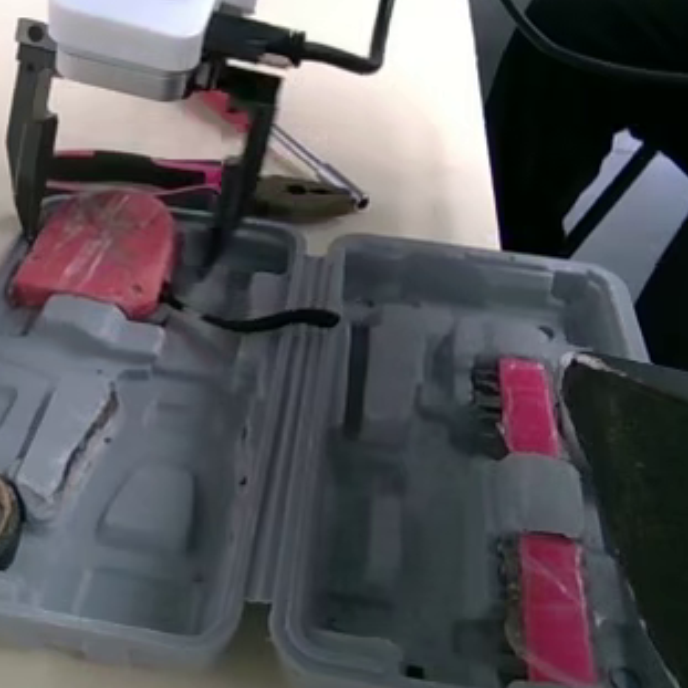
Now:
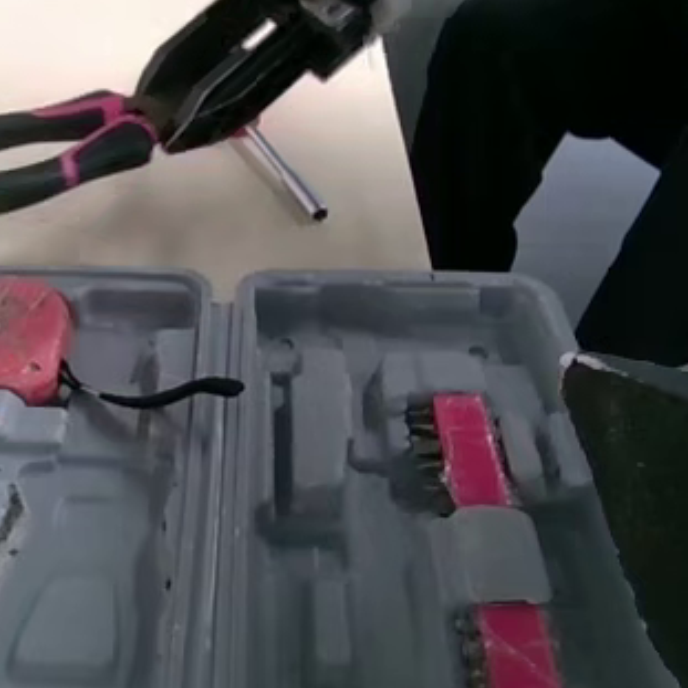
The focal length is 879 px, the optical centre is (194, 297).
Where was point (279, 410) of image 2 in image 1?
[356, 354]
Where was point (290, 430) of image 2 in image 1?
[365, 371]
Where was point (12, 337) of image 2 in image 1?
[121, 255]
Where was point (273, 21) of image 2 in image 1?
moved
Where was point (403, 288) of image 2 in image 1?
[483, 265]
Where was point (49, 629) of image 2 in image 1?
[135, 504]
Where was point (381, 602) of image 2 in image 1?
[432, 523]
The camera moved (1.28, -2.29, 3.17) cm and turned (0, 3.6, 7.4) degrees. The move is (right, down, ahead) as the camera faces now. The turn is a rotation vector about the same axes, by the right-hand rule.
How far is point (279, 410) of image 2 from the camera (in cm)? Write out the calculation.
In image 1: (356, 354)
Lens distortion: small
Corrected for the turn = (356, 354) rotated by (0, -3.6, -7.4) degrees = (306, 336)
Parallax in y = 336 − 410 = -74 px
Pixels from centre = 336 − 297 = 39 px
Depth = (focal length × move down − pixels from centre × move ahead) ÷ parallax = (879 × (-2.29) − 39 × 3.17) ÷ (-74) = (-2012.91 − 123.63) ÷ (-74) = -2136.54 ÷ (-74) = 28.9 cm
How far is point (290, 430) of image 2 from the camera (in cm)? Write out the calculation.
In image 1: (365, 371)
Lens distortion: small
Corrected for the turn = (365, 371) rotated by (0, -3.6, -7.4) degrees = (316, 351)
Parallax in y = 351 − 430 = -79 px
Pixels from centre = 351 − 297 = 54 px
Depth = (focal length × move down − pixels from centre × move ahead) ÷ parallax = (879 × (-2.29) − 54 × 3.17) ÷ (-79) = (-2012.91 − 171.18) ÷ (-79) = -2184.09 ÷ (-79) = 27.6 cm
